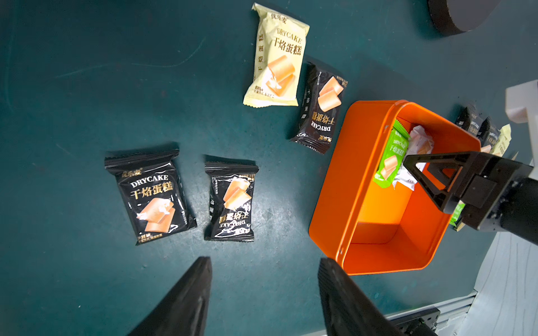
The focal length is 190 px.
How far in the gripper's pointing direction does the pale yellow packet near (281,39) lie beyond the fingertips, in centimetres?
12.5 cm
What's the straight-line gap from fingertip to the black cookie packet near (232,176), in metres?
0.097 m
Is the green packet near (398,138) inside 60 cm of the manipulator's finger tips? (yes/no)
yes
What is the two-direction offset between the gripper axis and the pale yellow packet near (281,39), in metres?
0.012 m to the right / 0.104 m up
